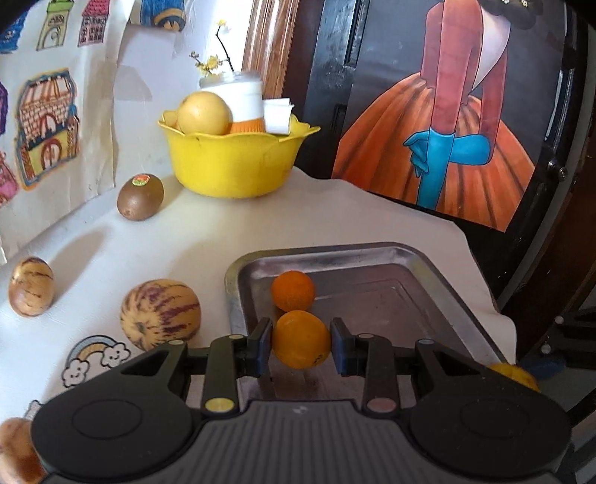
1. How far away does the point at [92, 164] sit from the point where this was shot in millimetres? Return JSON.
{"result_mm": 228}
2. The point at [274, 86] or the point at [88, 137], farther from camera? Return JSON.
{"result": "point at [274, 86]"}
3. So how far away from us is the point at [281, 121] in this picture in millimetres? Return JSON.
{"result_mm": 352}
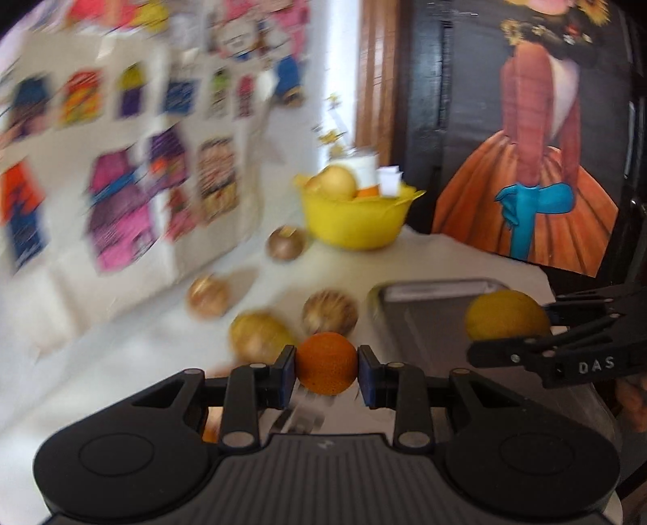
4. How far away does the point at [113, 331] sit from the point where this was shot in millimetres? Return JSON.
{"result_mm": 244}
5. The point at [112, 216] or the point at [546, 248], farther from camera? Return JSON.
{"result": "point at [546, 248]"}
6. So how far away from us is the point at [239, 430] in this picture in millimetres? Return JSON.
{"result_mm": 62}
